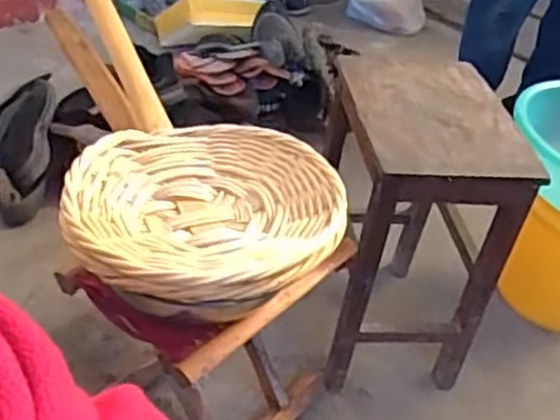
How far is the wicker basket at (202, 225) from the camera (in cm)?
79.3
